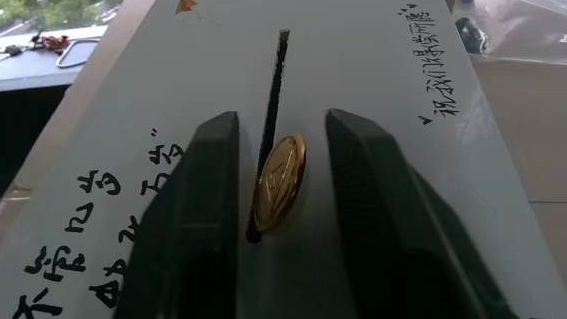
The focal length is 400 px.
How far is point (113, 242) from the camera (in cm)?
9.1
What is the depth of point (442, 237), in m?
0.060
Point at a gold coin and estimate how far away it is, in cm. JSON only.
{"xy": [278, 185], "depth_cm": 8.5}
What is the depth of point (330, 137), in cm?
9.5
